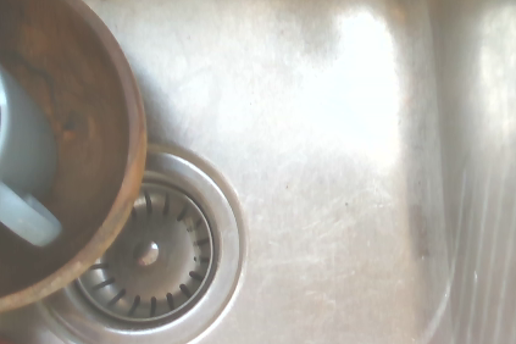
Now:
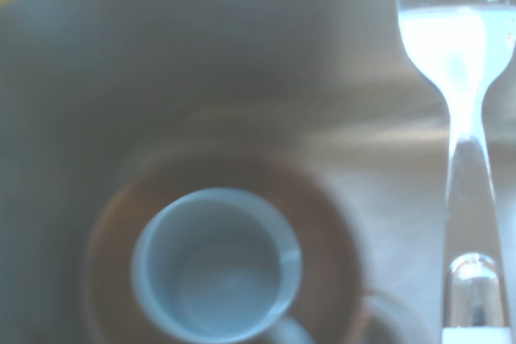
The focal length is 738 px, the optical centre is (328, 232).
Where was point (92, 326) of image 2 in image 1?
out of view
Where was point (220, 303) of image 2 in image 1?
out of view
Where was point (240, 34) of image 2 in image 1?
out of view
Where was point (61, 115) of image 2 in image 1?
out of view
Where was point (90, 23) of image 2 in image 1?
out of view
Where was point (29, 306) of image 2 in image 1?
out of view
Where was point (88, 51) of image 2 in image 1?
out of view
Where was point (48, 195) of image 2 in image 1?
out of view
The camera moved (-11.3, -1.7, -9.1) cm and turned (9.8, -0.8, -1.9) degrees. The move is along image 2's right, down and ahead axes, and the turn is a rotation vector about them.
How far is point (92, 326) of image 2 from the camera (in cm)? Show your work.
In image 1: out of view, so can't triangulate
Depth by eye: about 44.1 cm
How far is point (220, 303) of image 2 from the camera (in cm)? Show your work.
In image 1: out of view, so can't triangulate
Depth by eye: about 48.0 cm
